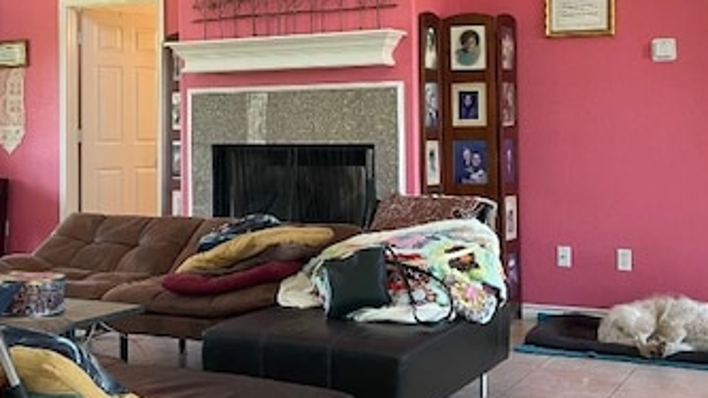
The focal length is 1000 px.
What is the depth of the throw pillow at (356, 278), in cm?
366.0
